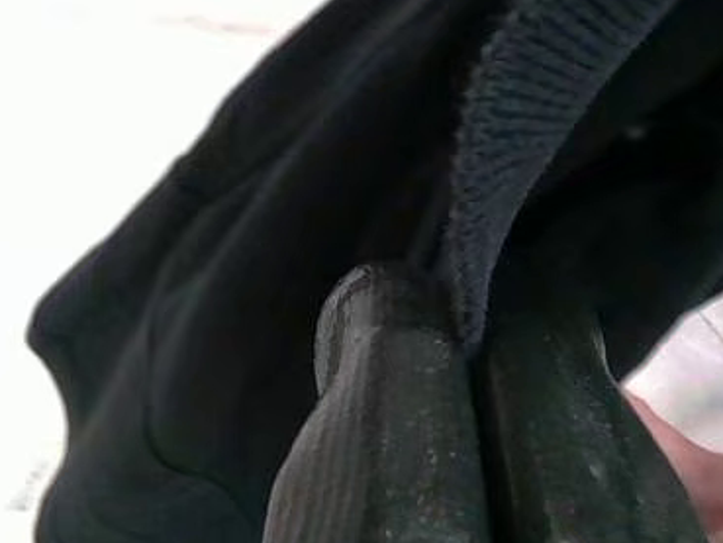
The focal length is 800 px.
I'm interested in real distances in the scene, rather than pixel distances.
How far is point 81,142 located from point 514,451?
0.816 metres

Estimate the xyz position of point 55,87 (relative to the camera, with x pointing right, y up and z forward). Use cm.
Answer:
(-31.2, 18.9, 81.7)

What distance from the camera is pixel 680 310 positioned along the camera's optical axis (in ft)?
0.471

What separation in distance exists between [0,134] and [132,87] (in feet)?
0.487

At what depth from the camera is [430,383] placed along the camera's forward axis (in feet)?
0.209

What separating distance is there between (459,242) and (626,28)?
0.024 metres

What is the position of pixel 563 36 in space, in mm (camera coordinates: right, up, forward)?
(16, 19, 62)

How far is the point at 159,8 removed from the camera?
0.914m

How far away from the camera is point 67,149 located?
0.796 m

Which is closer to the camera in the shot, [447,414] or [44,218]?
[447,414]

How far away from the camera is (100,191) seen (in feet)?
2.611

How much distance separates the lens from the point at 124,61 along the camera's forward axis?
2.842 ft

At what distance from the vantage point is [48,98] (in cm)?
80.7

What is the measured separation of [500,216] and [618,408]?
0.065 feet

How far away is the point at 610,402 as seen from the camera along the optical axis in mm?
65

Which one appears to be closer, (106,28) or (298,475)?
(298,475)

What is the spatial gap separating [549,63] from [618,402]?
29mm

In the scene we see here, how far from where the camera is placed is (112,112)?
2.744 ft

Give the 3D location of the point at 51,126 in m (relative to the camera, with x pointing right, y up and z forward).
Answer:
(-0.308, 0.145, 0.798)

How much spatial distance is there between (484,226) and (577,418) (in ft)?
0.064

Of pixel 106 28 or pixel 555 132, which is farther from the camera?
pixel 106 28
